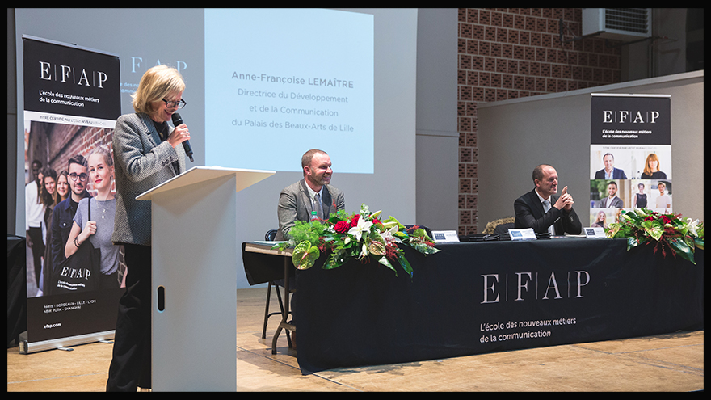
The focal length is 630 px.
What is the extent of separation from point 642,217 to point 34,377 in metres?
3.66

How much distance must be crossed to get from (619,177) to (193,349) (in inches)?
173

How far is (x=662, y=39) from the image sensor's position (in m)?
9.27

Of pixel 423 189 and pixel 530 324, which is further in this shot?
pixel 423 189

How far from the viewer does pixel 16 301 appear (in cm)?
396

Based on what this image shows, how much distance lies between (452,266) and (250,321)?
194 cm

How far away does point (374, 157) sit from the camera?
22.3 ft

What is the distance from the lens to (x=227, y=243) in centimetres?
218

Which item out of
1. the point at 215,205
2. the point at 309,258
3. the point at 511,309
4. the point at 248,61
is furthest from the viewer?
the point at 248,61

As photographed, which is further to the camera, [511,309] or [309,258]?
[511,309]

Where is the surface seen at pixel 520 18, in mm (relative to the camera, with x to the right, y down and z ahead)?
(2479, -2727, 9414)

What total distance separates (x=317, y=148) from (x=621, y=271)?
332 cm

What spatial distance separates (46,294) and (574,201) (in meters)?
6.39

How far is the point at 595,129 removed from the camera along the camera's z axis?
5.33m

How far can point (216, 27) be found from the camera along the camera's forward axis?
5984mm

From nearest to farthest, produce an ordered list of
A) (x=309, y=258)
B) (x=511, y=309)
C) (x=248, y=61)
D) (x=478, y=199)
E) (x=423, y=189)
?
(x=309, y=258) < (x=511, y=309) < (x=248, y=61) < (x=423, y=189) < (x=478, y=199)

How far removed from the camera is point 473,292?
137 inches

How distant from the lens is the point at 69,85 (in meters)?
3.86

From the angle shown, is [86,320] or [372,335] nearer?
[372,335]

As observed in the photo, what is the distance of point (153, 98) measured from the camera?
2.30 metres

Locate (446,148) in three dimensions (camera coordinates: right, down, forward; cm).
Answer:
(110, -62, 758)

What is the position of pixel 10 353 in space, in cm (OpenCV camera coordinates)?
(-203, 90, 369)

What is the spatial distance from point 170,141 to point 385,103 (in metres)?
4.77
